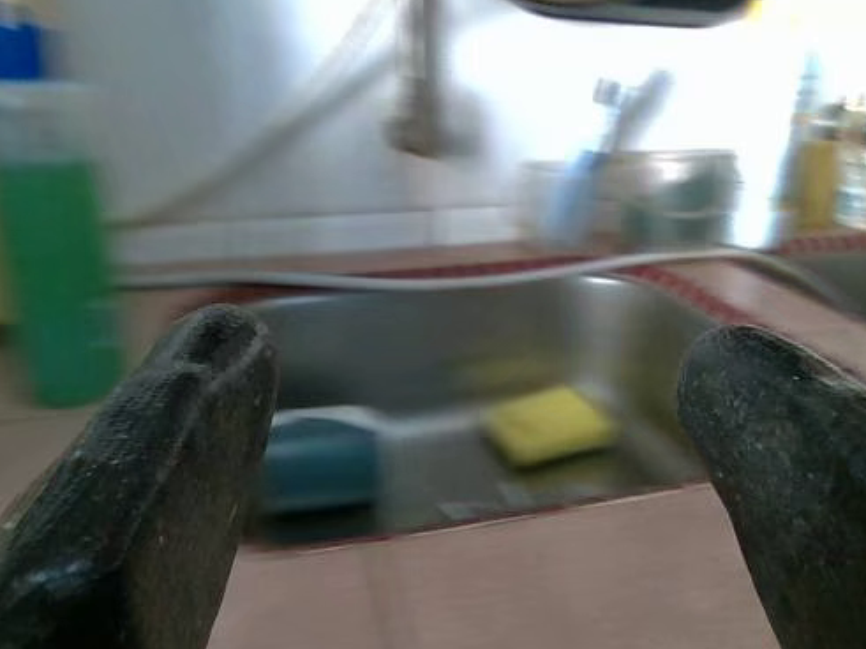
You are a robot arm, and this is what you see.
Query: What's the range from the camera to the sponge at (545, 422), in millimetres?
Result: 635 millimetres
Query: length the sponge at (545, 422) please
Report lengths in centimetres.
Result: 11.7 centimetres
